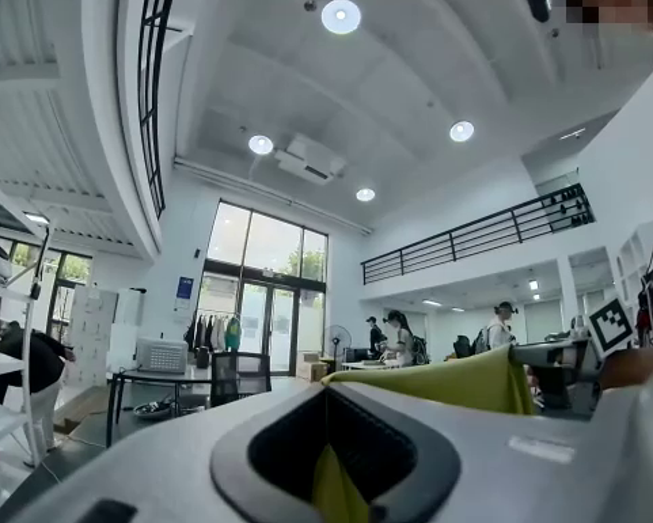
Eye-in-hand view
the depth at the spot at (258,279) in feet? Return JSON. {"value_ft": 16.1}
the depth at the spot at (276,321) in feet? Return JSON. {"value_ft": 16.1}
the depth at the spot at (217,362) in feet? Return JSON. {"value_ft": 4.4}
the depth at the spot at (451,163) in feet? Return JSON. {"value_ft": 15.8}
the depth at the spot at (163,239) in feet? Return JSON. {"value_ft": 12.0}
the depth at the spot at (270,273) in feet? Return JSON. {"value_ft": 16.9}
how far apart the spot at (451,163) and the spot at (217,362)
Measure in feet. Return JSON. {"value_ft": 20.9}
